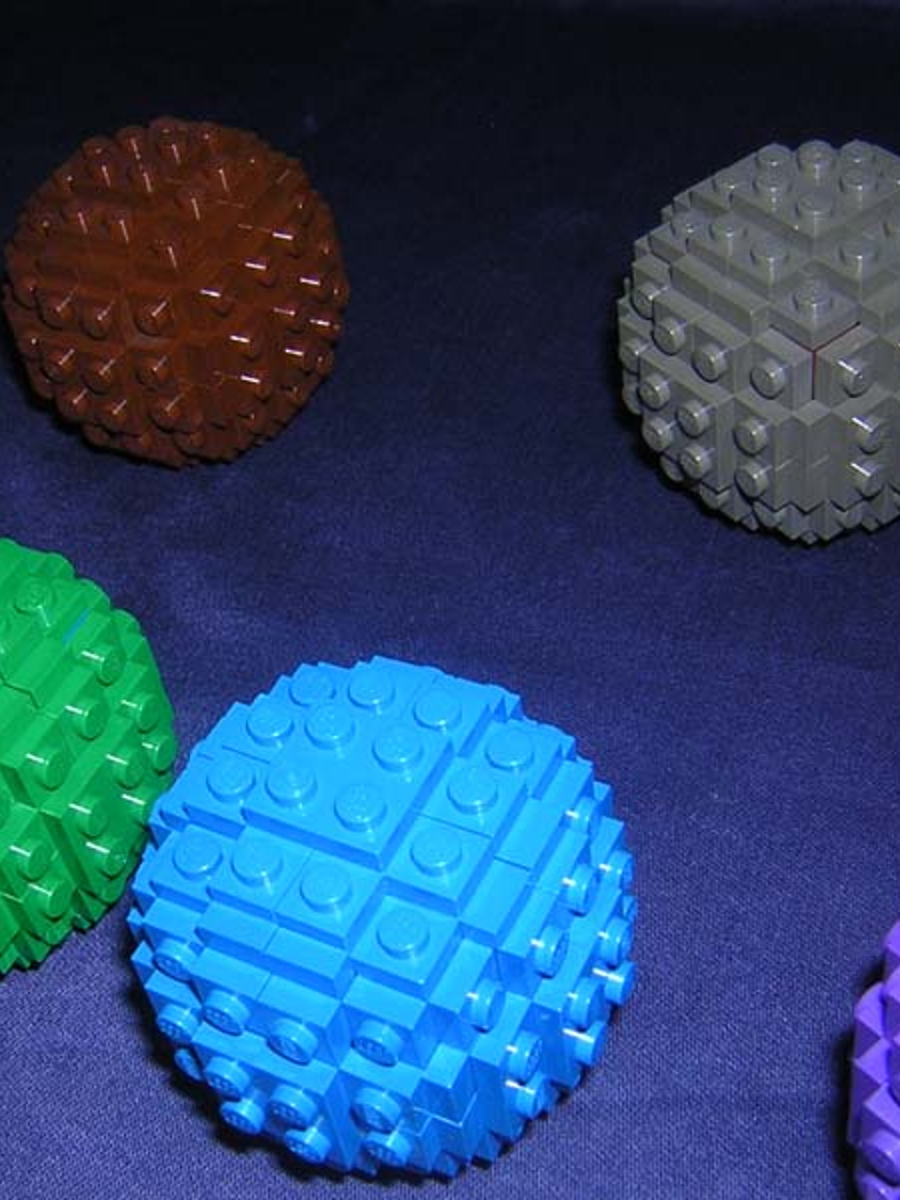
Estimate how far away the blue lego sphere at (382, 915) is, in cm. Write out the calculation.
Opposite edges: (382, 658), (382, 1172)
True span ~ 5.8 cm
Span in the image = 1172 - 658 = 514 px
Focal length ~ 1660 px
Depth = focal length * true span / span in the image = 1660 * 5.8 / 514 = 18.7 cm
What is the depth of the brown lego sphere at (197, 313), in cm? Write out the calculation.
Opposite edges: (170, 117), (170, 467)
True span ~ 5.9 cm
Span in the image = 467 - 117 = 350 px
Depth = focal length * true span / span in the image = 1660 * 5.9 / 350 = 28.0 cm
